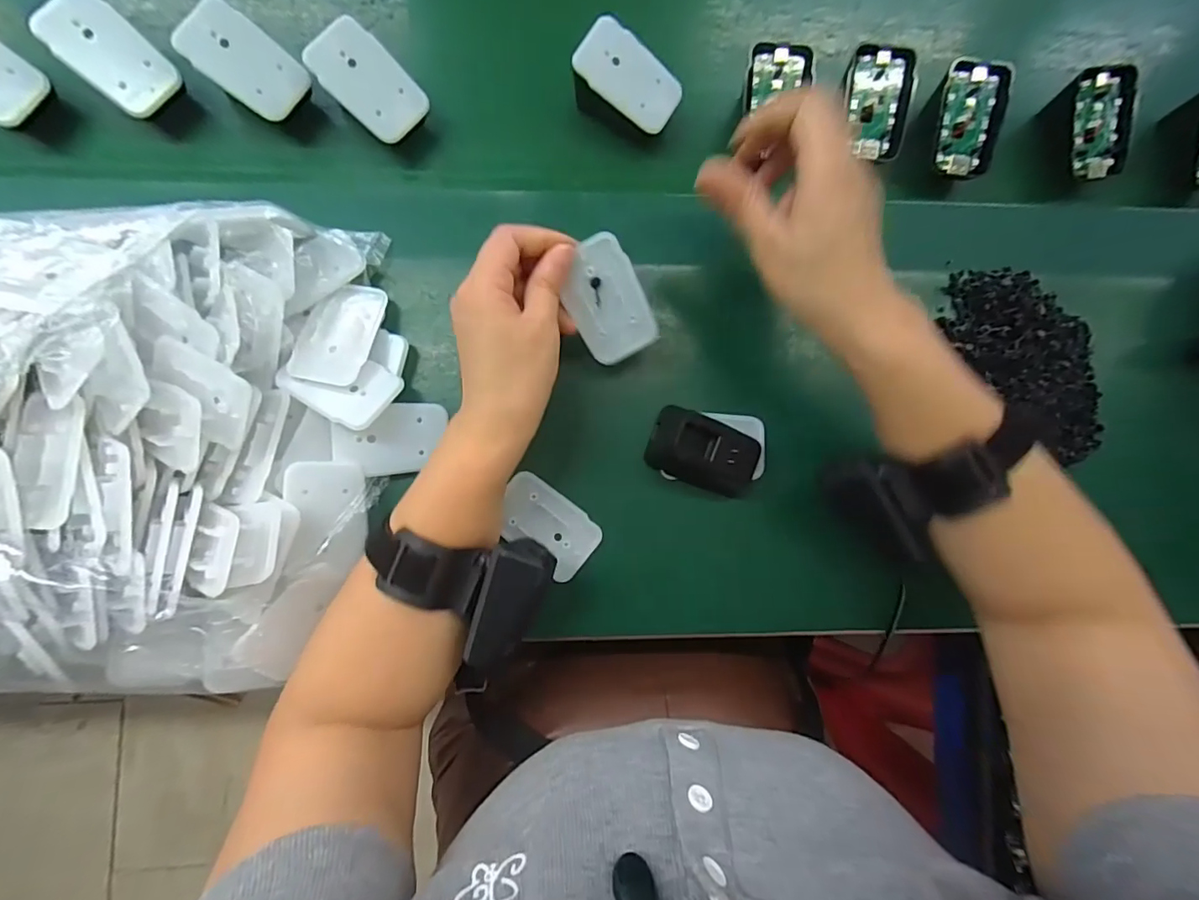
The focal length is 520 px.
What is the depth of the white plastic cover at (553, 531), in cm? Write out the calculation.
Endpoints: (506, 488), (589, 557)
Actual size ≈ 7.0 cm
Apparent size = √((589 - 506)² + (557 - 488)²) = 108 px
Depth = focal length × actual size / apparent size = 520 × 7.0 / 108 = 33.7 cm
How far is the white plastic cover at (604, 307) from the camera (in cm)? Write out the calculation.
Endpoints: (577, 245), (634, 354)
Actual size ≈ 7.4 cm
Apparent size = √((634 - 577)² + (354 - 245)²) = 123 px
Depth = focal length × actual size / apparent size = 520 × 7.4 / 123 = 31.3 cm
